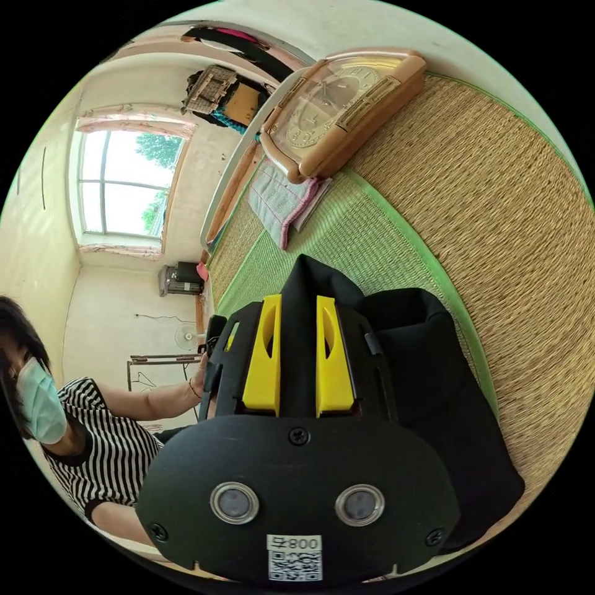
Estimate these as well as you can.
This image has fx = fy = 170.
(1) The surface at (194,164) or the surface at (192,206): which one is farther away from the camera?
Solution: surface at (192,206)
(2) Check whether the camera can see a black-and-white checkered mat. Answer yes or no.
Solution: no
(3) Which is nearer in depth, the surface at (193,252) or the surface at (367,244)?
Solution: surface at (367,244)
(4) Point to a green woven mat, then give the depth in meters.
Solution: (347,238), 0.36 m
